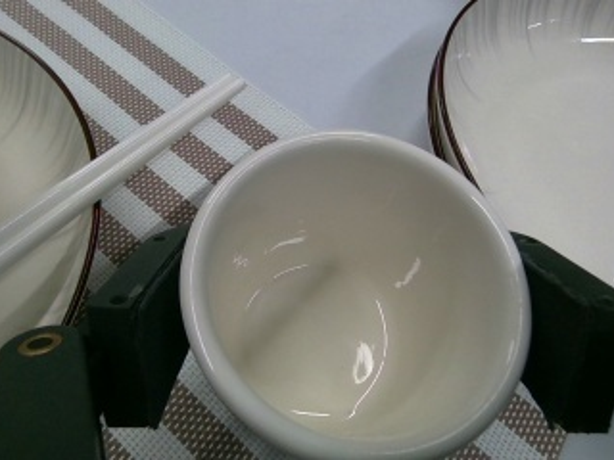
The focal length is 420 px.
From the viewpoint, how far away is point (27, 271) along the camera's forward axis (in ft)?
0.410

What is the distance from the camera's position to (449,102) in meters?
0.155

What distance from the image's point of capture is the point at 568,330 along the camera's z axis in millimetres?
70

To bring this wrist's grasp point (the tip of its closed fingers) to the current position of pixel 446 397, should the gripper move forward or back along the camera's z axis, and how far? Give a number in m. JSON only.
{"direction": "back", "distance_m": 0.035}

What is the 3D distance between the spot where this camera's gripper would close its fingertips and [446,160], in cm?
5.0

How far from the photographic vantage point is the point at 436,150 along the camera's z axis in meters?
0.139

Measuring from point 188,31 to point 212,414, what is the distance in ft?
0.541

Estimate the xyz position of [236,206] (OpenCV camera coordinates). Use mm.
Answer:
(-15, -5, 87)

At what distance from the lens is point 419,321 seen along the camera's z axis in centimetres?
10.0

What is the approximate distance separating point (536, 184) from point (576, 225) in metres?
0.021

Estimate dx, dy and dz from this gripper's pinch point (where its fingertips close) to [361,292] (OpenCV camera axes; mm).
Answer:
(7, 10, 4)

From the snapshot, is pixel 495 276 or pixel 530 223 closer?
pixel 495 276

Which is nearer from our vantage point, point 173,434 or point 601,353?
point 601,353

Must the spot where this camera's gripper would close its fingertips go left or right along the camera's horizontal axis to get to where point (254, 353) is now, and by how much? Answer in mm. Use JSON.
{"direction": "left", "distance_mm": 21}

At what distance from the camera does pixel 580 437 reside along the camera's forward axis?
128 mm

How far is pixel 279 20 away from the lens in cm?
20.3

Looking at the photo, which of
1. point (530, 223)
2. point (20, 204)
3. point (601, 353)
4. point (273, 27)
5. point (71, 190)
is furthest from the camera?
point (273, 27)

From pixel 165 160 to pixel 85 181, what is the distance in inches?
1.93

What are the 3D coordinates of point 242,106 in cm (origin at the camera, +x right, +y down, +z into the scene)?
(-2.7, -5.2, 17.6)

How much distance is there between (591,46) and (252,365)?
208 mm

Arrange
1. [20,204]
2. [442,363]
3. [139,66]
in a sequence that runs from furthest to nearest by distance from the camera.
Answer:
[139,66], [20,204], [442,363]

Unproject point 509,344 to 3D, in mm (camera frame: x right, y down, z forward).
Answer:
(37, 21, 76)

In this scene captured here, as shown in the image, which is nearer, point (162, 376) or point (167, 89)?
point (162, 376)

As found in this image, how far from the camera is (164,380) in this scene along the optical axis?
0.246 feet

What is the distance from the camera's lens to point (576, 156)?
179 mm

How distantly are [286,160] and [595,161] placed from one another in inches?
6.19

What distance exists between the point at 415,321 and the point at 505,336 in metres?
0.026
